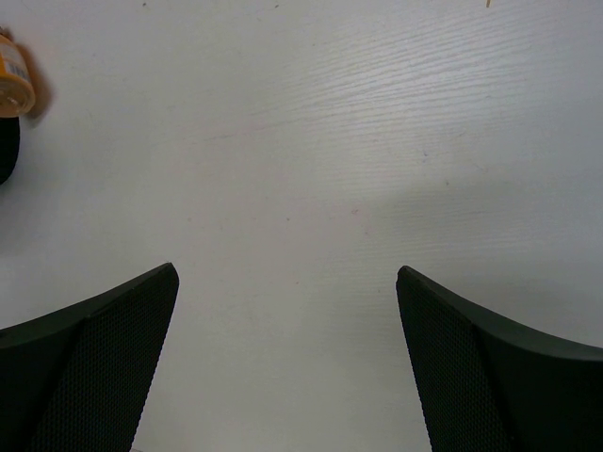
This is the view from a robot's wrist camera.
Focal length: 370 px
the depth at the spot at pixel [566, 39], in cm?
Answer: around 24.6cm
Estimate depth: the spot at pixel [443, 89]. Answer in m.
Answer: around 0.280m
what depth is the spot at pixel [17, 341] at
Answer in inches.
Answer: around 2.9in
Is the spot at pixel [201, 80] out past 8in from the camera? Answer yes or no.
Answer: yes
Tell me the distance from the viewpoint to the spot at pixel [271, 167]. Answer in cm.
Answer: around 34.6cm
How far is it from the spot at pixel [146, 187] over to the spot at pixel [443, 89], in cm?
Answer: around 31.7cm
